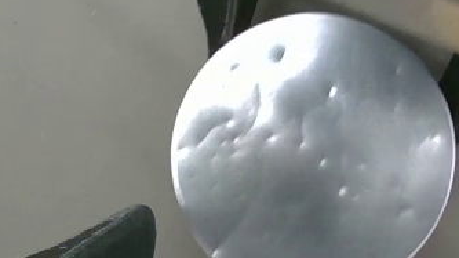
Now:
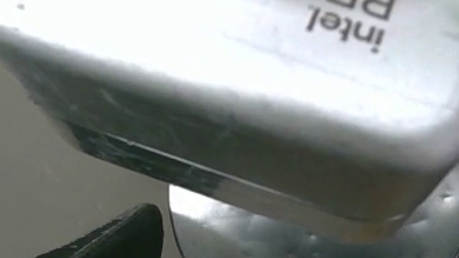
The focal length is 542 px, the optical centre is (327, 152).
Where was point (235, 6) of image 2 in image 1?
out of view
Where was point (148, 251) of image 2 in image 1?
on the gripper
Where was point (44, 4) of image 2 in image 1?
out of view
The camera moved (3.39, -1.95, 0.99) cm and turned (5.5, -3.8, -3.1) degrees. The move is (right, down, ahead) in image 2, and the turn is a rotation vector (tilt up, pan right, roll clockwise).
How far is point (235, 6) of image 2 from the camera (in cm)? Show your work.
Match in image 1: out of view, so can't triangulate
Depth ≈ 5.2 cm
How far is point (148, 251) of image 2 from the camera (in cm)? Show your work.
Match in image 1: it moves with the camera, so can't triangulate
Depth ≈ 13.5 cm
